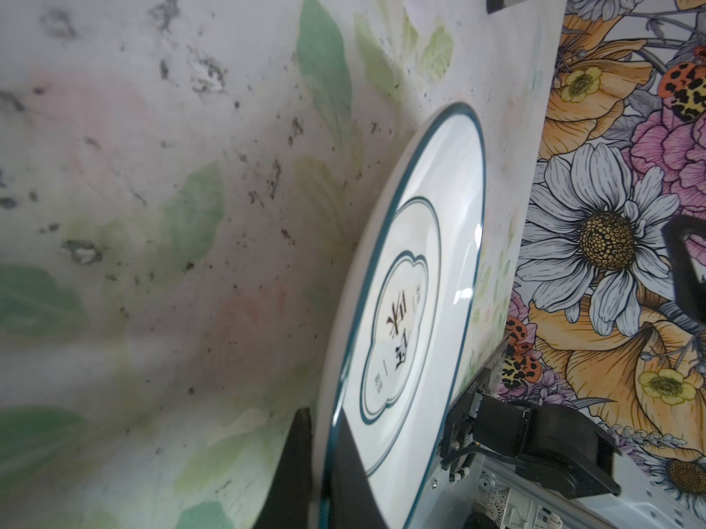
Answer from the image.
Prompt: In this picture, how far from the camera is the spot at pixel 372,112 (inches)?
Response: The spot at pixel 372,112 sits about 6.0 inches away.

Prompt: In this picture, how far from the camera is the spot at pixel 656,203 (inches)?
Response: The spot at pixel 656,203 sits about 23.3 inches away.

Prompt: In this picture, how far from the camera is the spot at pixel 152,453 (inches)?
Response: The spot at pixel 152,453 sits about 3.6 inches away.

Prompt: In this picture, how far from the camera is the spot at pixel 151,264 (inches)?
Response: The spot at pixel 151,264 sits about 3.1 inches away.

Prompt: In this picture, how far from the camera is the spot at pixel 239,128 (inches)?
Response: The spot at pixel 239,128 sits about 3.7 inches away.

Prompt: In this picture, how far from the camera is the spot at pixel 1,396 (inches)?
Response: The spot at pixel 1,396 sits about 2.3 inches away.

